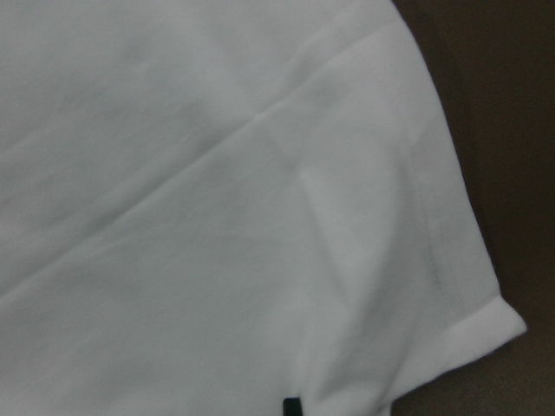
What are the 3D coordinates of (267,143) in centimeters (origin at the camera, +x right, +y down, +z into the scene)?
(-0.4, -2.5, 15.9)

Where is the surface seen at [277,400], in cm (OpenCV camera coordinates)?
(-0.1, 7.6, 15.6)

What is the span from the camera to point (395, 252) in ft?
0.50

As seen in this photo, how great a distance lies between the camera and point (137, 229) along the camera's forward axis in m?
0.16

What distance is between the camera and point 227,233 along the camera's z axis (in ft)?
0.52

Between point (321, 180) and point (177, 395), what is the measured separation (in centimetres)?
10.1

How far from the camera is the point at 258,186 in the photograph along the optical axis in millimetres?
160

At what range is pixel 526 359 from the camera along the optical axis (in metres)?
0.16

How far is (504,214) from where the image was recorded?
163 millimetres

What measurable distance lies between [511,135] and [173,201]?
0.14m

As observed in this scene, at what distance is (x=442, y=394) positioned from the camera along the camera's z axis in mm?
163

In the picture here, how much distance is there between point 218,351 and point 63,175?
92mm

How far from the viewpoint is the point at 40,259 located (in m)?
0.15

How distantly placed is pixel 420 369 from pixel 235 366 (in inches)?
2.87

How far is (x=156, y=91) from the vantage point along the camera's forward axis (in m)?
0.16

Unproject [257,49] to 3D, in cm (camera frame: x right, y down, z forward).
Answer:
(-0.8, -6.2, 15.7)

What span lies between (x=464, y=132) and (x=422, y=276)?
60 millimetres

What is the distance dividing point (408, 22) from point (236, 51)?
0.07 meters
